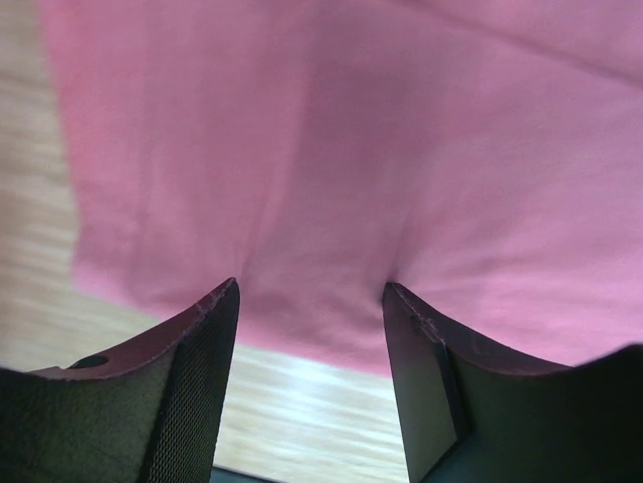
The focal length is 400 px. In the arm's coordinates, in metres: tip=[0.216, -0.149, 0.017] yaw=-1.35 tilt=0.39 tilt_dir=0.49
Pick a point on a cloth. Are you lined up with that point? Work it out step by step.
Cloth: at (315, 151)
Where the gripper would land: (315, 281)
Gap right in the picture ≈ 0.000 m
Gap up in the picture ≈ 0.052 m
Picture right, in the arm's axes = (cos(yaw), sin(yaw)) = (cos(-1.35), sin(-1.35)) = (0.219, -0.976)
Picture up, in the arm's axes = (-sin(yaw), cos(yaw)) = (0.976, 0.219)
Move = gap right * picture right + gap up * picture up = 0.000 * (0.219, -0.976) + 0.052 * (0.976, 0.219) = (0.051, 0.011) m
Target = tip + move = (0.216, -0.149) + (0.051, 0.011) = (0.267, -0.138) m
Length of the move = sqrt(0.051^2 + 0.011^2) = 0.052 m
Lined up (within 0.02 m)? 0.052 >= 0.02, so no
